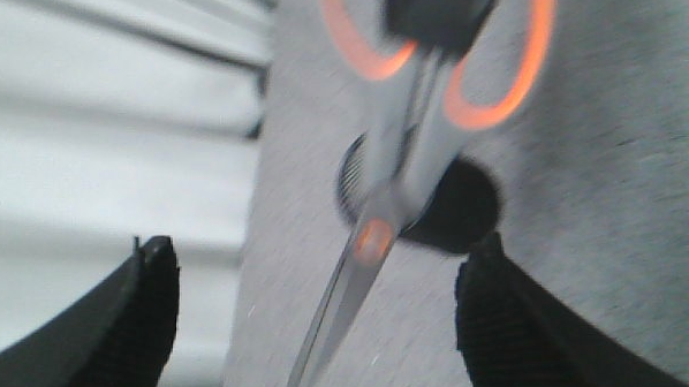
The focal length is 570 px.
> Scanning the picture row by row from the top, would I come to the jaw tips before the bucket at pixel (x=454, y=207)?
no
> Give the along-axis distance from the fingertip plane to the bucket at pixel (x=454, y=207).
27.3 centimeters
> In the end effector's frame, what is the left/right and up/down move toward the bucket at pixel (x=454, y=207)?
10.3 centimeters to the right; 13.7 centimeters down
